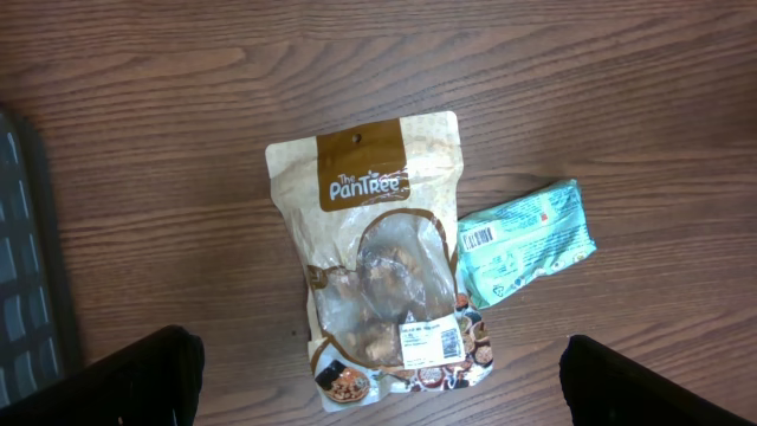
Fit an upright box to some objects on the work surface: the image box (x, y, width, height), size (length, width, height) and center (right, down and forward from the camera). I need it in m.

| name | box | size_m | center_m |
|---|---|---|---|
| brown snack pouch | [266, 112, 226, 299] | [0.218, 0.146, 0.040] | [0.003, 0.040, 0.312] |
| light blue packet | [458, 180, 138, 128] | [0.111, 0.075, 0.037] | [0.120, 0.026, 0.324] |

